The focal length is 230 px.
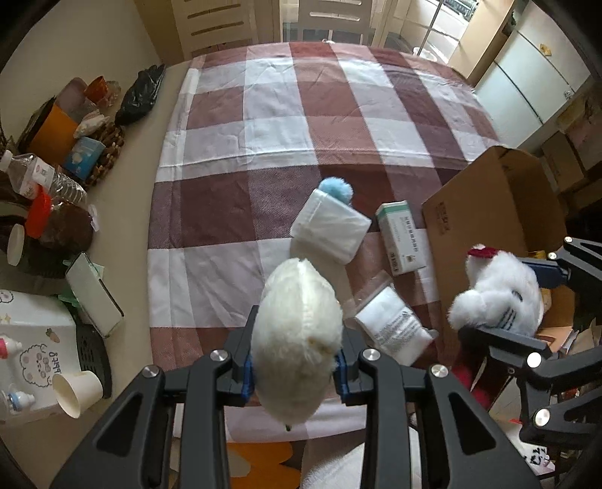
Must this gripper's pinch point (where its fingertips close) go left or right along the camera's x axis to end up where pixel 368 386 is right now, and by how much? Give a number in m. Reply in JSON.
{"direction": "right", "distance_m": 0.025}

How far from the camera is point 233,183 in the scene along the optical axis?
0.311 m

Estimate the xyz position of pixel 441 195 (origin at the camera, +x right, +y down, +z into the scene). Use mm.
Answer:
(193, -76, 257)

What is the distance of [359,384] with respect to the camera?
67 millimetres

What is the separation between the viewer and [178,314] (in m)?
0.272

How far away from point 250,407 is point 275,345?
249 millimetres

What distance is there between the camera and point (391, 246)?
278 mm

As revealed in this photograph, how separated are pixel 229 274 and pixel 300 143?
0.218 metres

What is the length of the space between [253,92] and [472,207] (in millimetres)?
403

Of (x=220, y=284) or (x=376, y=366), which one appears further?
(x=220, y=284)

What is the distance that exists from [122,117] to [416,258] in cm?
58.7

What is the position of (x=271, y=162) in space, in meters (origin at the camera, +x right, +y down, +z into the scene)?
(-0.036, -0.131, 0.320)

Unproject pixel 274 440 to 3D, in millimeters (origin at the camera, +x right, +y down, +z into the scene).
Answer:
(-29, 255, 238)

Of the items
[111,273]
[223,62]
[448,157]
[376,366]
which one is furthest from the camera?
[223,62]

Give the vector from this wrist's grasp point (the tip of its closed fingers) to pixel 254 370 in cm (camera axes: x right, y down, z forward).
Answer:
(-1.5, 0.9, -5.3)

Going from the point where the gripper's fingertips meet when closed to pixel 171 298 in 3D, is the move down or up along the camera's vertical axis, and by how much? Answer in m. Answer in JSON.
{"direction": "down", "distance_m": 0.027}

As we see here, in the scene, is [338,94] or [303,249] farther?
[338,94]

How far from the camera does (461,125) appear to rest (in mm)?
361

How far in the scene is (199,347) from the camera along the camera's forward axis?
10.39 inches

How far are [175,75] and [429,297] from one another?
680 mm

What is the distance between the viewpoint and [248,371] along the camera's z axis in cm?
7.4

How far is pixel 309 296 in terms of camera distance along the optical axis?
8.0cm

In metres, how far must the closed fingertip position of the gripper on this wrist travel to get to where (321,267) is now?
0.163

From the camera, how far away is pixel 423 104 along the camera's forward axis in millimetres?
366

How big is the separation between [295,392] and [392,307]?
0.218 m

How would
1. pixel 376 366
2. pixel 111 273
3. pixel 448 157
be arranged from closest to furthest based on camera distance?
pixel 376 366, pixel 111 273, pixel 448 157

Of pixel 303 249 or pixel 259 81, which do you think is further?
pixel 259 81
